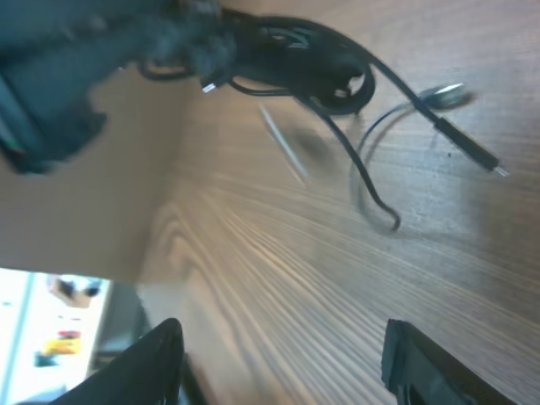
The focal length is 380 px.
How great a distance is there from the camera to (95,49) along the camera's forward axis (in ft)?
0.467

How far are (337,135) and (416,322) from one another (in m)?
0.184

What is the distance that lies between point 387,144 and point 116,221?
714 millimetres

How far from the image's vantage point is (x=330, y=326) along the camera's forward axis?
31.0 cm

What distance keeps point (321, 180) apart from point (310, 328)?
13.7 centimetres

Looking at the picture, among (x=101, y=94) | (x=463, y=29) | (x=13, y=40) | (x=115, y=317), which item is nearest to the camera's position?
(x=13, y=40)

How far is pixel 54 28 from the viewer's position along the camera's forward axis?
0.444 feet

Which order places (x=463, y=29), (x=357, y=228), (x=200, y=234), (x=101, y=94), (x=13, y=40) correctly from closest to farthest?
1. (x=13, y=40)
2. (x=463, y=29)
3. (x=357, y=228)
4. (x=200, y=234)
5. (x=101, y=94)

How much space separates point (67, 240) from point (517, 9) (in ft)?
2.835

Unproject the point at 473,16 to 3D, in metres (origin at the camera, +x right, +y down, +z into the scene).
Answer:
(0.140, -0.128, 0.249)

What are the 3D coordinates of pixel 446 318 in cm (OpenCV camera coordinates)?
(10.7, 7.1, 22.3)

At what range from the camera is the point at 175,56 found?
156 millimetres

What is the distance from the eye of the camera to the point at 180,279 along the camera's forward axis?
0.650 m

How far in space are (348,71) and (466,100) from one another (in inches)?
4.10

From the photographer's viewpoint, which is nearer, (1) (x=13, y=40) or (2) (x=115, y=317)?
(1) (x=13, y=40)

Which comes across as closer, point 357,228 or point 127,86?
point 357,228

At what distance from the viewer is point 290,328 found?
35.5cm

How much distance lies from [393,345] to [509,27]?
0.229 m

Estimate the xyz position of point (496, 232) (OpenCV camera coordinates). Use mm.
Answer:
(129, 17, 207)

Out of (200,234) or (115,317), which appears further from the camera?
(115,317)

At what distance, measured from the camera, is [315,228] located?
1.162 ft

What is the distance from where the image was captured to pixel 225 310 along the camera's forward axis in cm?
47.9

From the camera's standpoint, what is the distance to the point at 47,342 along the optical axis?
6.482ft
